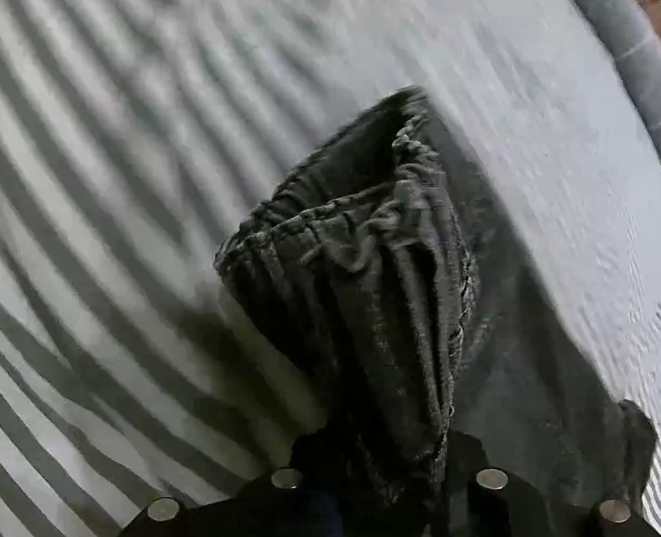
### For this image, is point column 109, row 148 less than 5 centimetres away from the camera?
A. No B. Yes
A. No

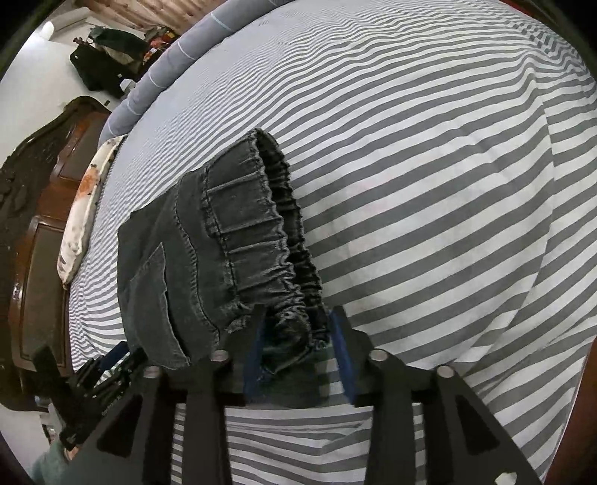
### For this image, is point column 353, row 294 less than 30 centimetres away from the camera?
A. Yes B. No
A. Yes

